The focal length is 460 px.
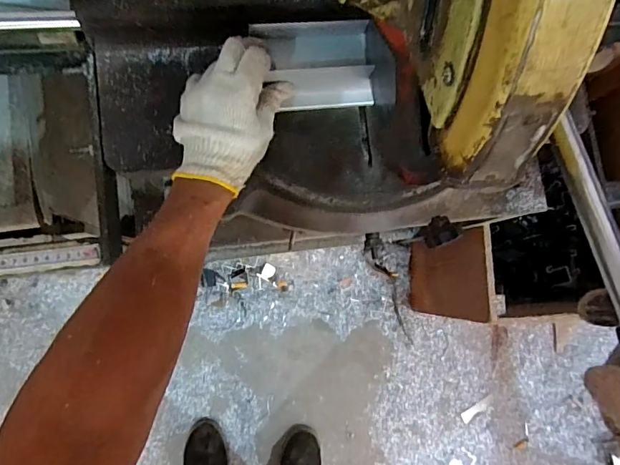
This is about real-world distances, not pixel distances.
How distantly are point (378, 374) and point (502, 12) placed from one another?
3.577ft

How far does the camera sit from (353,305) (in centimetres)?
118.5

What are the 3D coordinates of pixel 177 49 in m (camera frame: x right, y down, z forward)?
(-0.144, -0.198, 0.495)

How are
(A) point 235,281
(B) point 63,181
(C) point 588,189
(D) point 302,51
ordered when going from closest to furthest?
(C) point 588,189, (D) point 302,51, (B) point 63,181, (A) point 235,281

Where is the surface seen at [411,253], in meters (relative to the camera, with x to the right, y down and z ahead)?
(0.258, 0.054, 1.167)

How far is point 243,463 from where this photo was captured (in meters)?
1.116

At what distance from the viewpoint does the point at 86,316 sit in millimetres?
300

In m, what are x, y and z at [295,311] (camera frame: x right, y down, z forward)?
(-0.037, 0.201, 1.166)

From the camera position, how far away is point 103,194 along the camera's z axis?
48.0 centimetres

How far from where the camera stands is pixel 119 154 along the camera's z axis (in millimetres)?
475

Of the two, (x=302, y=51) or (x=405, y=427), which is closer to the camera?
(x=302, y=51)

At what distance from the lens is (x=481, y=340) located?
1.235 m

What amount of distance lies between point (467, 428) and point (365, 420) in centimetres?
28.0

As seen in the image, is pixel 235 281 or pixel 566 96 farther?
pixel 235 281

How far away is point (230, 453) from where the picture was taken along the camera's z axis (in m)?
1.115

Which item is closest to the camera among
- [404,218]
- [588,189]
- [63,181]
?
[588,189]

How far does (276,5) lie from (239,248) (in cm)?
62.5

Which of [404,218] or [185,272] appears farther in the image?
[404,218]

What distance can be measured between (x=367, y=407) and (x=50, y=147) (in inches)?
36.59

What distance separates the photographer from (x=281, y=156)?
1.637 ft

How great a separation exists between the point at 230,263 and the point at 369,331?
15.80 inches

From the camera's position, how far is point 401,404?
1.189 metres

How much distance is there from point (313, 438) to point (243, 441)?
6.81 inches
